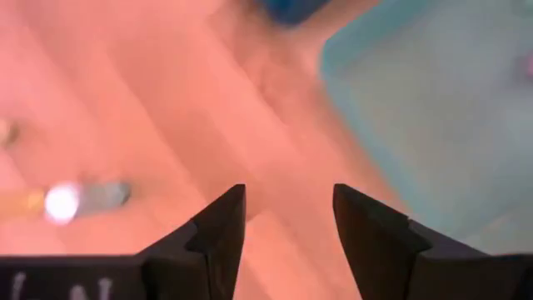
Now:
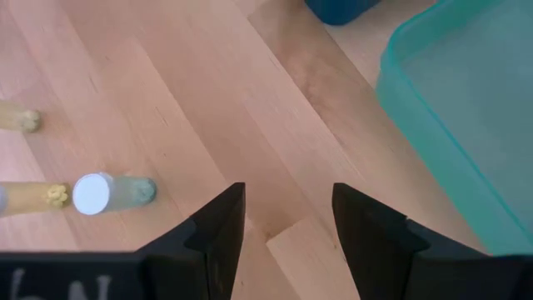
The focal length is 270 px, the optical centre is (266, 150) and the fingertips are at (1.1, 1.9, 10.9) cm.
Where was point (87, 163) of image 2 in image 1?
[63, 169]
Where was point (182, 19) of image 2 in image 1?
[145, 24]
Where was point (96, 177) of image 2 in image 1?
[72, 181]
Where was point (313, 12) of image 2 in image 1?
[267, 13]
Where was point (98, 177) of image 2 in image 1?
[74, 181]
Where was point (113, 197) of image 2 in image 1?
[90, 201]
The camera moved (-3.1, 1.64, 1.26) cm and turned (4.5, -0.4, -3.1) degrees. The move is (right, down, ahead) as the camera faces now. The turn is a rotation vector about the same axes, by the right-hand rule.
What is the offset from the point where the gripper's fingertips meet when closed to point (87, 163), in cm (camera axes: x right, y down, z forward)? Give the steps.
In image 1: (63, 169)
Lens distortion: small
With the camera's turn undone = (63, 169) rotated by (-4.5, 0.4, 3.1) degrees = (63, 179)
Shift in x = 63 - 87 = -24 px
Pixels from centre = 63 - 266 = -203 px
Depth = (focal length · move right - pixels from centre · move ahead) / shift = (270 · (-3.1) - (-203) · 1.26) / (-24) = (-837 - (-255.78)) / (-24) = -581.22 / (-24) = 24.2 cm
Right of the camera ≈ -16.3 cm
Down from the camera ≈ 1.2 cm
From the fingertips = (right, down, depth) - fingertips = (-16.3, 1.2, 24.2) - (1.1, 1.9, 10.9) = (-17.4, -0.7, 13.3) cm
If I closed now, would that point be between the fingertips? no
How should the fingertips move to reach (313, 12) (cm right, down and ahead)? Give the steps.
In image 1: (267, 13)
Lens distortion: small
With the camera's turn undone = (267, 13) rotated by (-4.5, 0.4, 3.1) degrees = (275, 39)
Shift in x = 275 - 313 = -38 px
Pixels from centre = 275 - 266 = 9 px
Depth = (focal length · move right - pixels from centre · move ahead) / shift = (270 · (-3.1) - 9 · 1.26) / (-38) = (-837 - 11.34) / (-38) = -848.34 / (-38) = 22.3 cm
Right of the camera = (x - centre x) · depth / focal length = (313 - 266) · 22.3 / 270 = 3.9 cm
Down from the camera = (y - centre y) · depth / focal length = (12 - 150) · 22.3 / 270 = -11.4 cm
From the fingertips = (right, down, depth) - fingertips = (3.9, -11.4, 22.3) - (1.1, 1.9, 10.9) = (2.8, -13.3, 11.4) cm
If I closed now, would that point be between the fingertips? no
